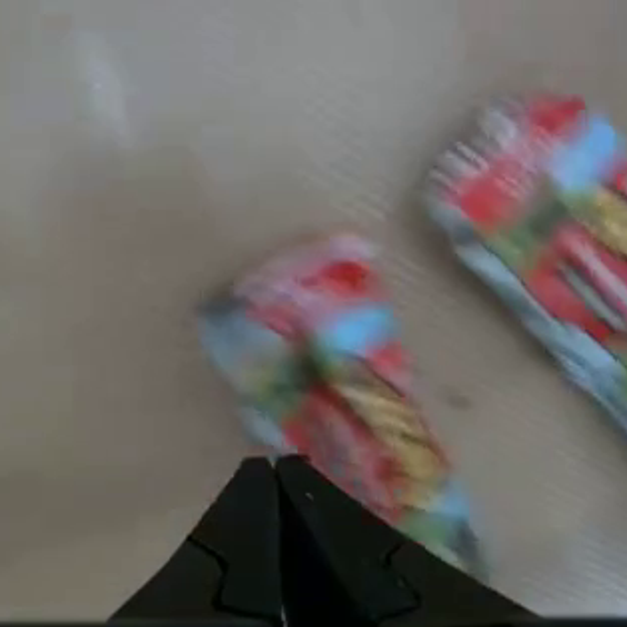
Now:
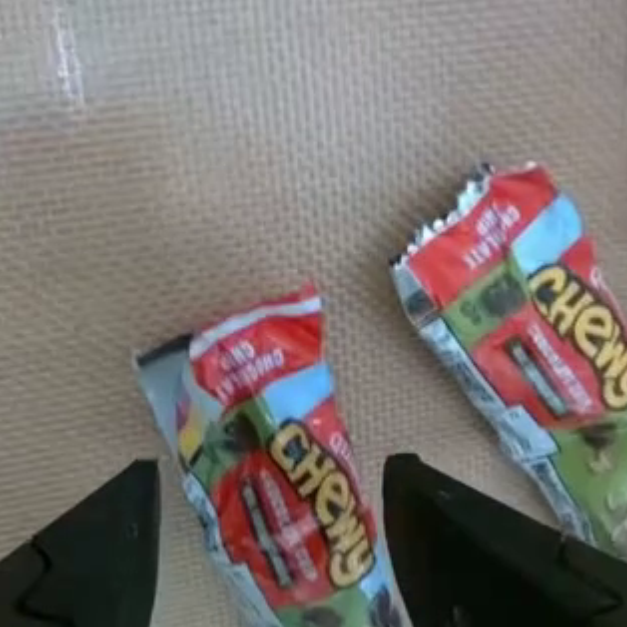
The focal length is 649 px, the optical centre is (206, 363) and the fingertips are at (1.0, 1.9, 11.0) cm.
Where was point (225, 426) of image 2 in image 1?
[290, 368]
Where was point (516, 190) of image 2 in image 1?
[554, 122]
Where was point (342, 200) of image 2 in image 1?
[375, 149]
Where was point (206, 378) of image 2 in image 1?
[268, 324]
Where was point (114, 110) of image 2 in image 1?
[153, 121]
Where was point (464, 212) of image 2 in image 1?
[503, 148]
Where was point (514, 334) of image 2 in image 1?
[563, 257]
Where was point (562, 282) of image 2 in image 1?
[610, 204]
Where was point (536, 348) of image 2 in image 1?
[588, 268]
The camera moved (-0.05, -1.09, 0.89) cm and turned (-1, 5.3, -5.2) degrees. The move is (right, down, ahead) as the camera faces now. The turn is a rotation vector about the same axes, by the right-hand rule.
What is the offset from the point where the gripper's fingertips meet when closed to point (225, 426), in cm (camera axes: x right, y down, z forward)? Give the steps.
Match in image 1: (290, 368)
Lens distortion: small
Corrected for the turn = (290, 368) rotated by (1, -5.3, 5.2) degrees = (229, 362)
Shift in y = 362 − 426 = -64 px
Pixels from centre = 362 − 363 = -1 px
Depth = (focal length × move down − pixels from centre × move ahead) / shift = (649 × (-1.09) − (-1) × 0.89) / (-64) = (-707.41 − (-0.89)) / (-64) = -706.52 / (-64) = 11.0 cm
Right of the camera = (x − centre x) × depth / focal length = (225 − 206) × 11.0 / 649 = 0.3 cm
Down from the camera = (y − centre y) × depth / focal length = (426 − 363) × 11.0 / 649 = 1.1 cm
Offset = (right, down, depth) − fingertips = (0.3, 1.1, 11.0) − (1.0, 1.9, 11.0) = (-0.7, -0.8, 0.0) cm
Between the fingers? yes
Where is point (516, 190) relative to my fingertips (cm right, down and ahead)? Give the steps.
Match in image 1: (554, 122)
Lens distortion: small
Corrected for the turn = (554, 122) rotated by (1, -5.3, 5.2) degrees = (502, 149)
Shift in y = 149 − 190 = -41 px
Pixels from centre = 149 − 363 = -214 px
Depth = (focal length × move down − pixels from centre × move ahead) / shift = (649 × (-1.09) − (-214) × 0.89) / (-41) = (-707.41 − (-190.46)) / (-41) = -516.95 / (-41) = 12.6 cm
Right of the camera = (x − centre x) × depth / focal length = (516 − 206) × 12.6 / 649 = 6.0 cm
Down from the camera = (y − centre y) × depth / focal length = (190 − 363) × 12.6 / 649 = -3.4 cm
Offset = (right, down, depth) − fingertips = (6.0, -3.4, 12.6) − (1.0, 1.9, 11.0) = (5.0, -5.3, 1.6) cm
Between the fingers? no
